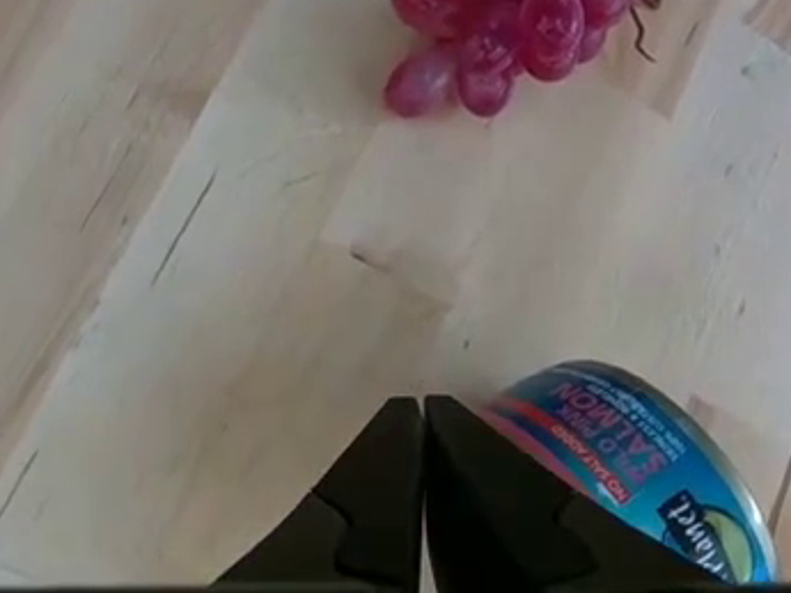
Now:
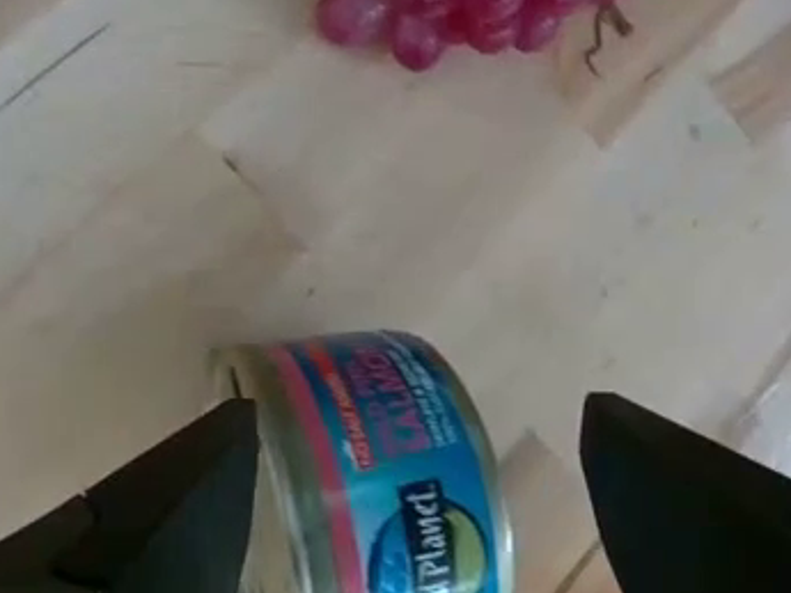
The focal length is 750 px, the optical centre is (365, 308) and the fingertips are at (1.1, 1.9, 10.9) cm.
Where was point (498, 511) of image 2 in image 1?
[740, 493]
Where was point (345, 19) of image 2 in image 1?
[414, 95]
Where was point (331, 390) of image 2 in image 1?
[562, 441]
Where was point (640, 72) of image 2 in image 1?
[681, 35]
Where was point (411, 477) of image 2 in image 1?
[664, 496]
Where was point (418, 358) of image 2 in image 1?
[616, 384]
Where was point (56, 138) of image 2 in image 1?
[207, 289]
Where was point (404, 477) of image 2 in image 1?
[659, 498]
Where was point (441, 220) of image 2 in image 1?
[554, 238]
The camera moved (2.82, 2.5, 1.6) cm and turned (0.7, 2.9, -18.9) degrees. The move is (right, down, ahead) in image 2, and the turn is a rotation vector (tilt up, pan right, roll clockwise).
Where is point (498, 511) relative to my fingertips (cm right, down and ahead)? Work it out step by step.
In image 1: (740, 493)
Lens distortion: small
Without the rotation = (740, 493) rotated by (-0.7, -2.9, 18.9) degrees = (616, 602)
Shift in x = 616 - 498 = 118 px
Pixels from centre = 616 - 365 = 251 px
Depth = (focal length * move right - pixels from centre * move ahead) / shift = (750 * 2.82 - 251 * 1.6) / 118 = (2115 - 401.6) / 118 = 1713.4 / 118 = 14.5 cm
Right of the camera = (x - centre x) * depth / focal length = (498 - 365) * 14.5 / 750 = 2.6 cm
Down from the camera = (y - centre y) * depth / focal length = (511 - 308) * 14.5 / 750 = 3.9 cm
Offset = (right, down, depth) - fingertips = (2.6, 3.9, 14.5) - (1.1, 1.9, 10.9) = (1.5, 2.0, 3.6) cm
Between the fingers? no
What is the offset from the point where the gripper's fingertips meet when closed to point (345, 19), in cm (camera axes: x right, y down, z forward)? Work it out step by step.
In image 1: (414, 95)
Lens distortion: small
Without the rotation = (414, 95) rotated by (-0.7, -2.9, 18.9) degrees = (441, 127)
Shift in y = 127 - 19 = 108 px
Pixels from centre = 127 - 308 = -181 px
Depth = (focal length * move down - pixels from centre * move ahead) / shift = (750 * 2.5 - (-181) * 1.6) / 108 = (1875 - (-289.6)) / 108 = 2164.6 / 108 = 20.0 cm
Right of the camera = (x - centre x) * depth / focal length = (345 - 365) * 20.0 / 750 = -0.5 cm
Down from the camera = (y - centre y) * depth / focal length = (19 - 308) * 20.0 / 750 = -7.7 cm
Offset = (right, down, depth) - fingertips = (-0.5, -7.7, 20.0) - (1.1, 1.9, 10.9) = (-1.6, -9.6, 9.1) cm
Between the fingers? no
